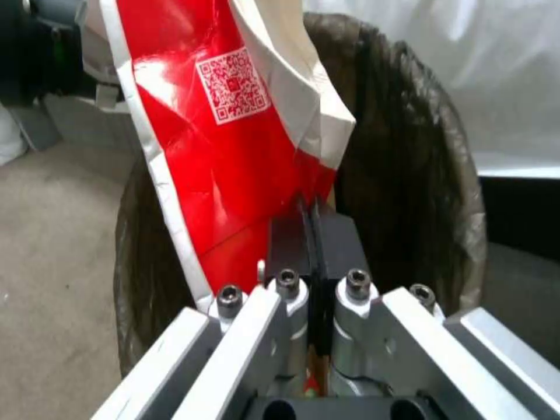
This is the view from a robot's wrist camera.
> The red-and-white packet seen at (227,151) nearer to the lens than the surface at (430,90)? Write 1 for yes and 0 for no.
1
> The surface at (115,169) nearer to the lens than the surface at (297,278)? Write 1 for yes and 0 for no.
0
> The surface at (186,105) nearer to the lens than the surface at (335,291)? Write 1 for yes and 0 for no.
0
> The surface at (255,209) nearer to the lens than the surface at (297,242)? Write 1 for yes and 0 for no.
0
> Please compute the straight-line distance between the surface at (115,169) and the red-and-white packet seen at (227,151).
0.918 metres
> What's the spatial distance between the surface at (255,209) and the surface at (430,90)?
0.127 metres
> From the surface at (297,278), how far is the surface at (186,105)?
0.090 metres
